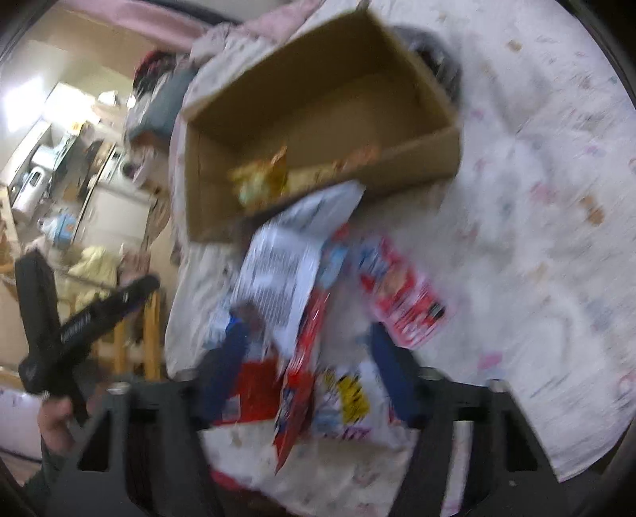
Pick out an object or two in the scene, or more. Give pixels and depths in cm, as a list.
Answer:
- flat red packet (402,294): 19.1 cm
- narrow red packet (302,378): 12.0 cm
- white-and-yellow packet (350,398): 14.1 cm

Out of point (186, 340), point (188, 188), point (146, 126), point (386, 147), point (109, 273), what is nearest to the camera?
point (386, 147)

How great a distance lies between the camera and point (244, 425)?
242 mm

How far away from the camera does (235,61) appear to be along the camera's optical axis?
50.8 cm

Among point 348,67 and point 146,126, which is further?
point 146,126

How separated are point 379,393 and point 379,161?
0.153 meters

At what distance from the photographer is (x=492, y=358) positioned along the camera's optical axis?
0.417 ft

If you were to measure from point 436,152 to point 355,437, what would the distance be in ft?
0.664

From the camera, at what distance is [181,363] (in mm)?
343

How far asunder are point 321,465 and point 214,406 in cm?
18.0

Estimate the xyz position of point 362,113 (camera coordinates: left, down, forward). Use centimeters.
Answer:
(-6.4, -17.8, 24.5)

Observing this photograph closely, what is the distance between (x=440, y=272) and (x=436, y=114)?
0.133m

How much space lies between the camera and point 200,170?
285 mm

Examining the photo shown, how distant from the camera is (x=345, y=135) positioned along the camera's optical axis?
256 millimetres

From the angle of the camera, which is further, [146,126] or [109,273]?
[109,273]

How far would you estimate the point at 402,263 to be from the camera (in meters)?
0.199

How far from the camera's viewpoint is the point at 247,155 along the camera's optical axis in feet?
1.130

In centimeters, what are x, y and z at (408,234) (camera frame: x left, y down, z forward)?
(-8.8, -2.7, 20.3)
